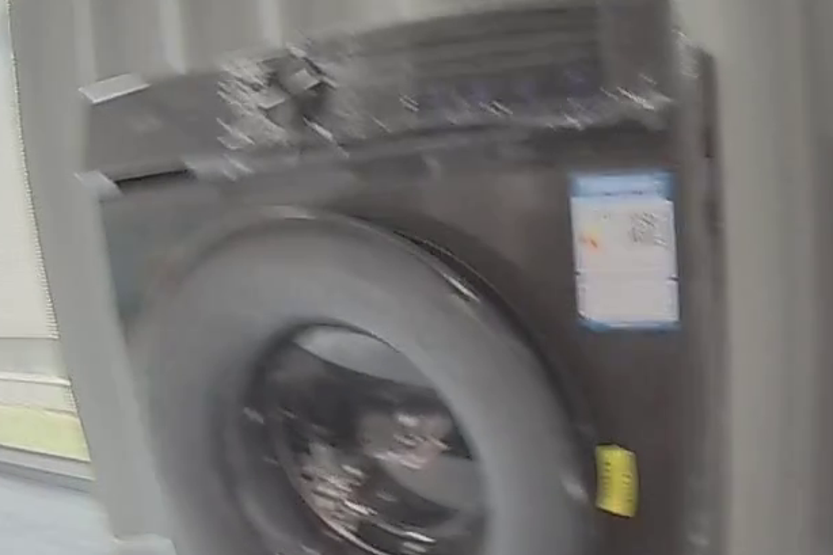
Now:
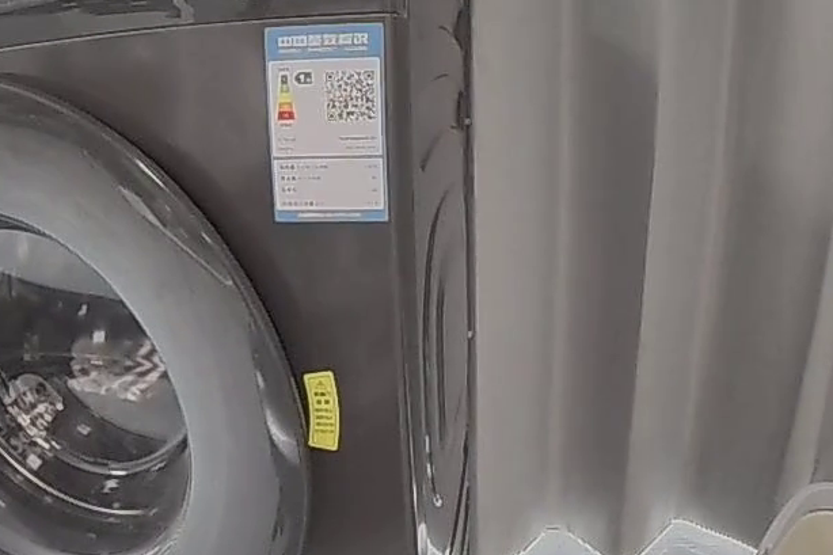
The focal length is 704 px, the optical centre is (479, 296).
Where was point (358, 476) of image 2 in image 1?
[638, 548]
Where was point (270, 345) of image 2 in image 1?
[568, 432]
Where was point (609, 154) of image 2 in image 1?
out of view
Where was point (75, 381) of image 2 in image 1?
[383, 456]
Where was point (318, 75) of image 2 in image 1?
[616, 212]
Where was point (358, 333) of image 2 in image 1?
[652, 423]
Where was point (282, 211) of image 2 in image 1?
[586, 320]
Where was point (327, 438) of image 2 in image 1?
[623, 510]
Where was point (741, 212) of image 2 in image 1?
out of view
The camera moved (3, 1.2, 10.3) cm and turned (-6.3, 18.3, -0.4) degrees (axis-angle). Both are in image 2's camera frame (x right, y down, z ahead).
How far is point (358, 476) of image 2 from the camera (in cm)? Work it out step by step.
Match in image 1: (638, 548)
Lens distortion: too large to triangulate
Depth ≈ 44.8 cm
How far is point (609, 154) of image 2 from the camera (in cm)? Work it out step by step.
Match in image 1: out of view, so can't triangulate
Depth ≈ 82.2 cm
